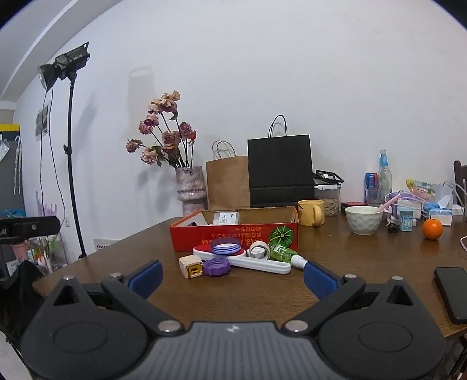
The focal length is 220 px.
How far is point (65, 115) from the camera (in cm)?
127.5
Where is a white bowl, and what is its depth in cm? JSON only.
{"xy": [364, 221], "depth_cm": 52.4}
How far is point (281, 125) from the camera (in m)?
0.898
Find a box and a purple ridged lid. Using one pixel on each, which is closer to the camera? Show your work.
Box: pixel (248, 230), depth ~ 51.6 cm
Purple ridged lid: pixel (214, 267), depth ~ 40.9 cm
Compare the depths: 40.9 < 51.6
Closer to the camera: purple ridged lid
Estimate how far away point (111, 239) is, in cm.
131.1
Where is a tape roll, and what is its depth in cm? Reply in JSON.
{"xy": [258, 243], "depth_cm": 46.1}
